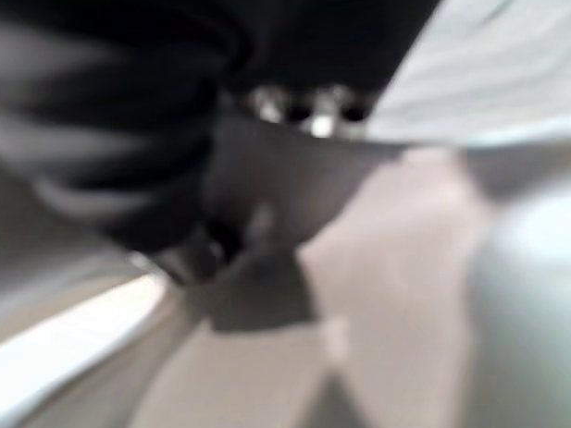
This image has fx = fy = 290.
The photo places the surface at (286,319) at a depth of 5in.
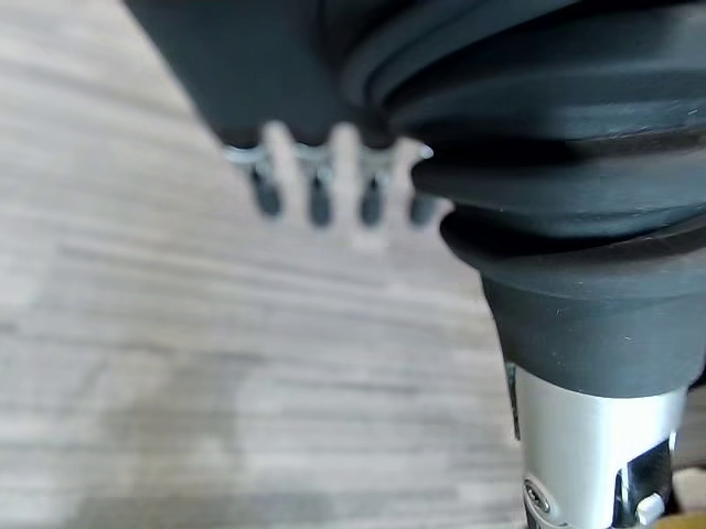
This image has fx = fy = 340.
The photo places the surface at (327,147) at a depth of 5in.
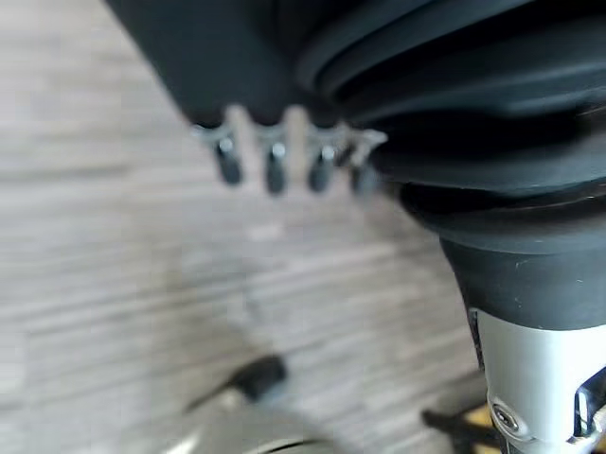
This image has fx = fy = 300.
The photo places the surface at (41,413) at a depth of 17in.
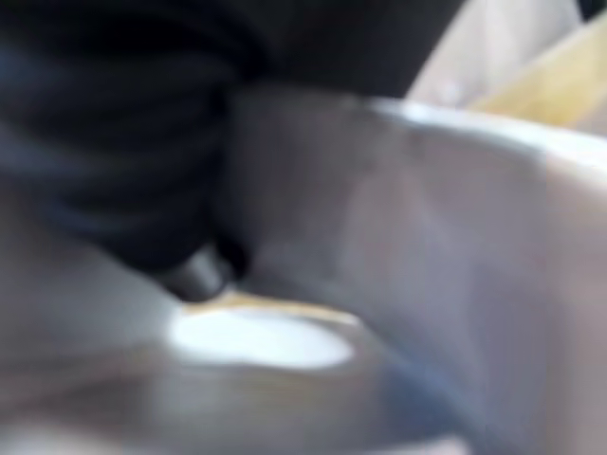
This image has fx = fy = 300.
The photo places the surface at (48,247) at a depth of 5in.
